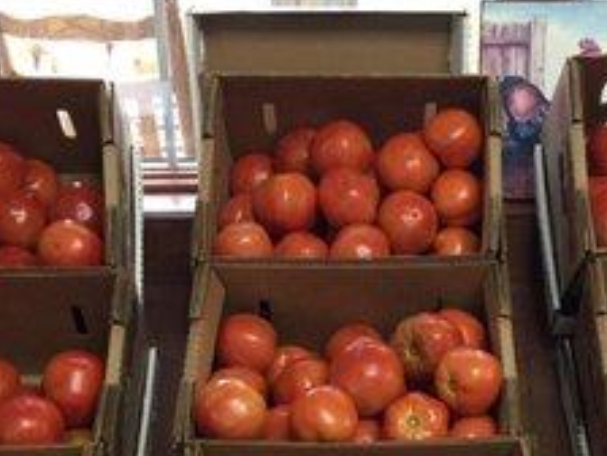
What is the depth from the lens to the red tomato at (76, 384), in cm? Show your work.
Edge pixels: (73, 350), (73, 428)
Actual size across the view: about 11.0 cm
Apparent size = 428 - 350 = 78 px
Focal length: about 1210 px
Distance from the camera = focal length * actual size / apparent size = 1210 * 11.0 / 78 = 170.6 cm
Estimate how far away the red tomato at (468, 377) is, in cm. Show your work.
Edge pixels: (433, 381), (504, 381)
Actual size across the view: about 9.6 cm
Apparent size = 504 - 433 = 71 px
Distance from the camera = focal length * actual size / apparent size = 1210 * 9.6 / 71 = 163.6 cm
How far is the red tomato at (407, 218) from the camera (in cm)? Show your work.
Edge pixels: (407, 190), (407, 255)
Actual size across the view: about 10.0 cm
Apparent size = 255 - 190 = 65 px
Distance from the camera = focal length * actual size / apparent size = 1210 * 10.0 / 65 = 186.2 cm
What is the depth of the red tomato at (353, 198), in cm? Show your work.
Edge pixels: (318, 198), (380, 198)
Actual size across the view: about 9.7 cm
Apparent size = 380 - 318 = 62 px
Distance from the camera = focal length * actual size / apparent size = 1210 * 9.7 / 62 = 189.3 cm
